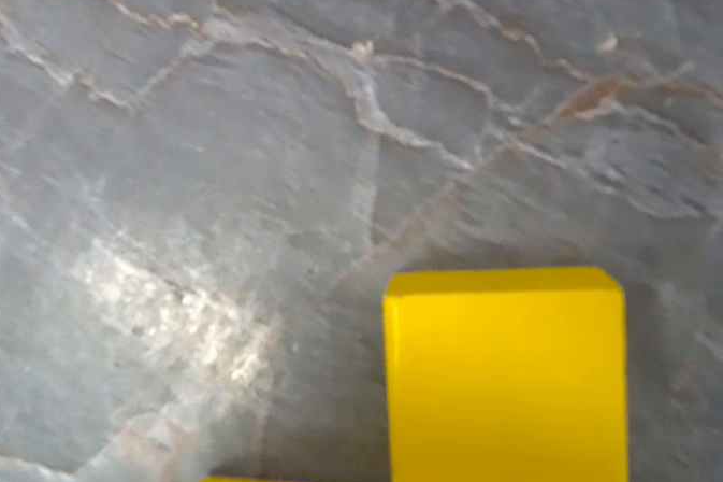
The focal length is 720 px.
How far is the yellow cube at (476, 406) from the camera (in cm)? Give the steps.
Actual size ≈ 2.9 cm
Opposite edges: (388, 408), (627, 404)
Size in the image = √((627 - 388)² + (408 - 404)²) = 239 px
Depth = focal length · actual size / size in the image = 720 · 2.9 / 239 = 8.7 cm
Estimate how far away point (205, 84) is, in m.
0.106
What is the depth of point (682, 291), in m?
0.100
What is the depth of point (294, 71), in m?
0.104
